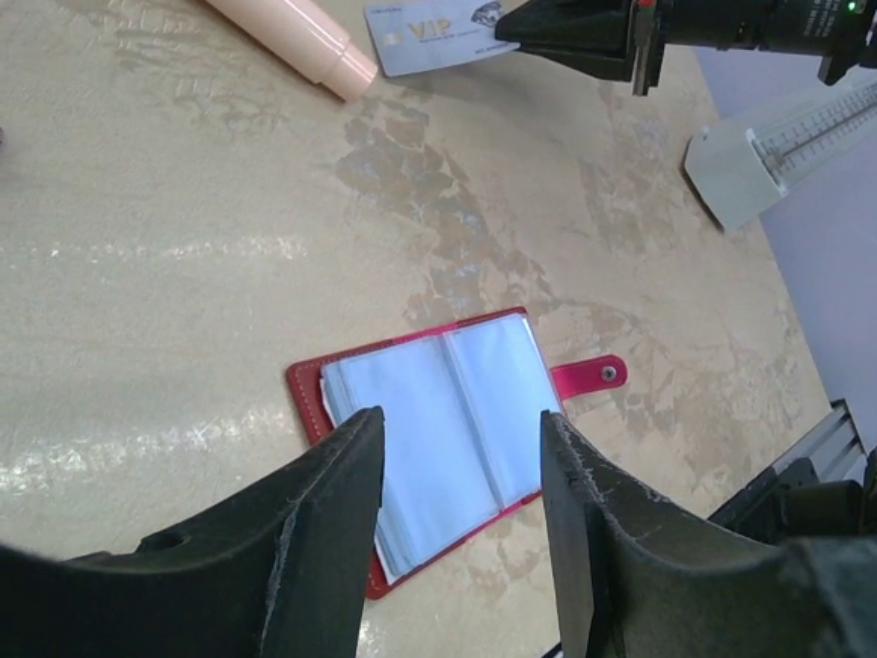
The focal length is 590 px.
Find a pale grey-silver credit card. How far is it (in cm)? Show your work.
Position in the image: (441, 32)
Opposite edges: (374, 42), (495, 22)
Size in pixels = sqrt((495 - 374)**2 + (42 - 22)**2) = 123 px
Actual size ~ 7.5 cm
Distance = focal length * actual size / size in pixels = 590 * 7.5 / 123 = 36.0 cm
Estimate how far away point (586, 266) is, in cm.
43.3
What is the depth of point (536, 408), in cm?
32.7
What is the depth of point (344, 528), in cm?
10.1
